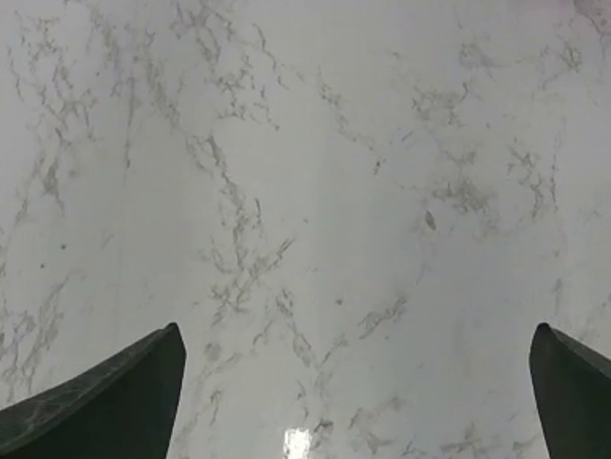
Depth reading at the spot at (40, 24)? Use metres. Roughly 0.586 meters.
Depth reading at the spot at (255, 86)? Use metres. Roughly 0.486 meters.
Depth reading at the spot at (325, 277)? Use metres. Roughly 0.421 meters.
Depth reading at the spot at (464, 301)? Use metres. Roughly 0.384 meters.
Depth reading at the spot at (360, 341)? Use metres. Roughly 0.400 meters.
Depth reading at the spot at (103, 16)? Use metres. Roughly 0.562 meters.
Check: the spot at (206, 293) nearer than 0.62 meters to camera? Yes
